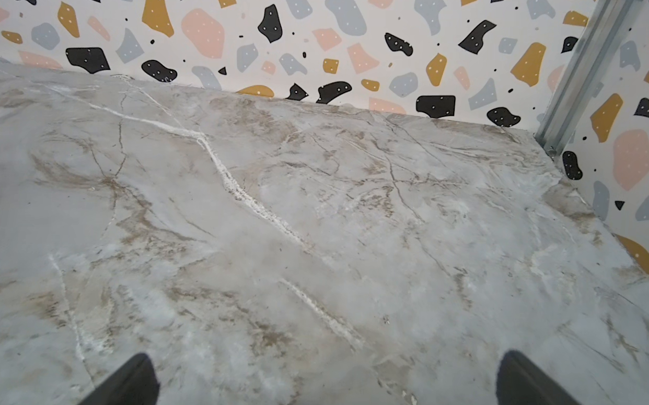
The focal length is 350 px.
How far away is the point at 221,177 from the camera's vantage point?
0.328m

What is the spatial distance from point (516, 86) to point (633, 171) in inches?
6.52

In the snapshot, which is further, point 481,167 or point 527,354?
point 481,167

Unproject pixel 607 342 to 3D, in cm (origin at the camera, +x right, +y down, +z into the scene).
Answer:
(19.1, 8.7, 24.4)

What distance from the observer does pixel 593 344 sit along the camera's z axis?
9.51 inches

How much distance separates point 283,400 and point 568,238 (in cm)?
27.8

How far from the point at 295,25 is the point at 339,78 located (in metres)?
0.088

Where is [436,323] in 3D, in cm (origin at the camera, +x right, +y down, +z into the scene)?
(7.4, 7.4, 24.0)

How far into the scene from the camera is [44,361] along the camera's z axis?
197 millimetres

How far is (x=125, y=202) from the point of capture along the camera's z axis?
0.290 metres

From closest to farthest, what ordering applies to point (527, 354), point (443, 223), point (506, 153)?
1. point (527, 354)
2. point (443, 223)
3. point (506, 153)

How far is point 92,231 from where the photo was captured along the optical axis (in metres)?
0.264

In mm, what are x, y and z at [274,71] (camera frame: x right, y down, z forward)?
(-70, -174, 481)

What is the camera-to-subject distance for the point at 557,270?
28.7cm

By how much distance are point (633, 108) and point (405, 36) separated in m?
0.271

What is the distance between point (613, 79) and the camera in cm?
41.5

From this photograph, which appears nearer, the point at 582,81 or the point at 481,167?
the point at 481,167

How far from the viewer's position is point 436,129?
44.4 centimetres

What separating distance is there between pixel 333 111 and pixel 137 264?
0.957 ft

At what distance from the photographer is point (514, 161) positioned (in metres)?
0.409

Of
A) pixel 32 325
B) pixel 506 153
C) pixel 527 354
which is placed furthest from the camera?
pixel 506 153

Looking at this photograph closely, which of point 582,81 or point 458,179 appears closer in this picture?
point 458,179

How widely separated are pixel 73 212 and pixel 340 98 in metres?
0.344
